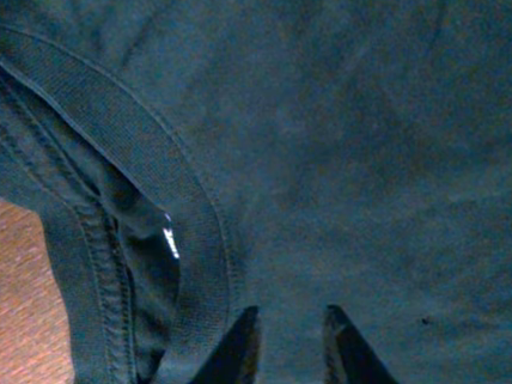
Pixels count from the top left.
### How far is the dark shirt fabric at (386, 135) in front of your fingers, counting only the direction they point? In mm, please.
The dark shirt fabric at (386, 135) is 44 mm ahead.

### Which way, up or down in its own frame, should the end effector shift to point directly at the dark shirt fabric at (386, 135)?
To aim directly at the dark shirt fabric at (386, 135), the end effector must shift, in its own frame, up.

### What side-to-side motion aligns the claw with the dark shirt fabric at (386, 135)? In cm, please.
That's 2.9 cm right.

